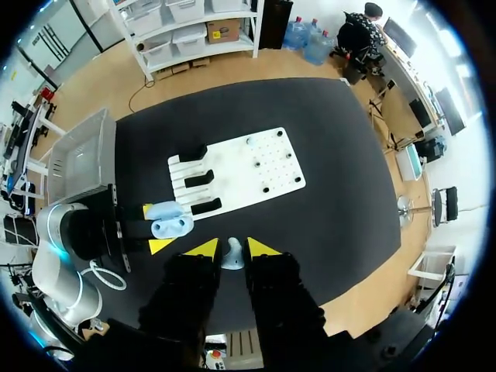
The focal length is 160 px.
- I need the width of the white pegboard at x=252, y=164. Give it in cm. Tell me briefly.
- For the white pegboard at x=252, y=164, the width is 15.7 cm.
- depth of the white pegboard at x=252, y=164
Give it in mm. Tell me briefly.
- The camera is separated from the white pegboard at x=252, y=164 by 369 mm.
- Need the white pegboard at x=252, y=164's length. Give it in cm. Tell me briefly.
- The longest visible dimension of the white pegboard at x=252, y=164 is 29.5 cm.
